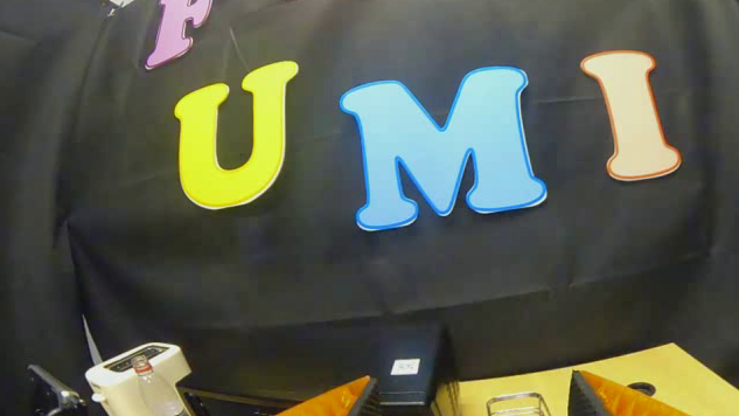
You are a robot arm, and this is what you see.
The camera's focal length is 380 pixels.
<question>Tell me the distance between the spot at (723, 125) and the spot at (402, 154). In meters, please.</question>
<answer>A string stretched from the spot at (723, 125) to the spot at (402, 154) would measure 0.645 m.</answer>
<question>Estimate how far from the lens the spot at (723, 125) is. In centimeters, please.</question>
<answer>Measured from the camera, the spot at (723, 125) is 46.4 cm away.</answer>
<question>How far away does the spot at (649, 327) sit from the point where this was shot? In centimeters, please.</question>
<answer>The distance from the camera to the spot at (649, 327) is 52.4 cm.</answer>
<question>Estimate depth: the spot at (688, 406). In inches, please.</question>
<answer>The z-distance from the camera to the spot at (688, 406) is 12.0 in.</answer>
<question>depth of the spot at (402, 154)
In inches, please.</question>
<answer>The spot at (402, 154) sits 25.3 in from the camera.</answer>
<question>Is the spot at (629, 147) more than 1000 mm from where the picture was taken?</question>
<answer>No.</answer>
